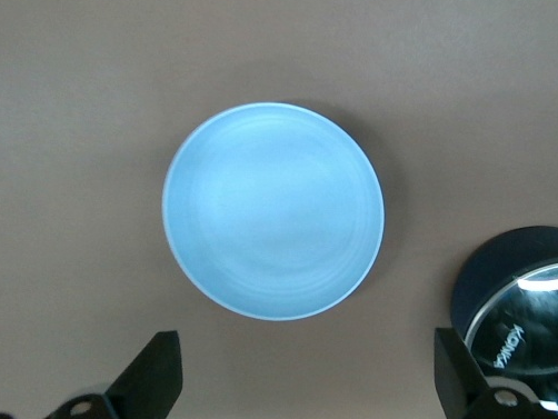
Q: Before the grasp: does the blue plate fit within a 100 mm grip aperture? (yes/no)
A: no
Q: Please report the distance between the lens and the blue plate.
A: around 403 mm
